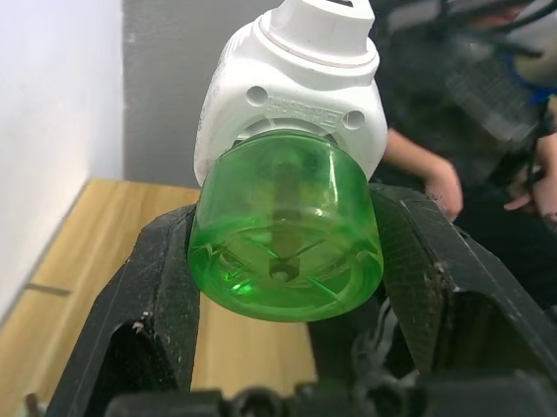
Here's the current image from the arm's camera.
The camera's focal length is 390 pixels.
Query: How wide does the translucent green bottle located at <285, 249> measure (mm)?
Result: 40 mm
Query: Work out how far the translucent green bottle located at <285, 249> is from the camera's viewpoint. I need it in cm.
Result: 8.5 cm
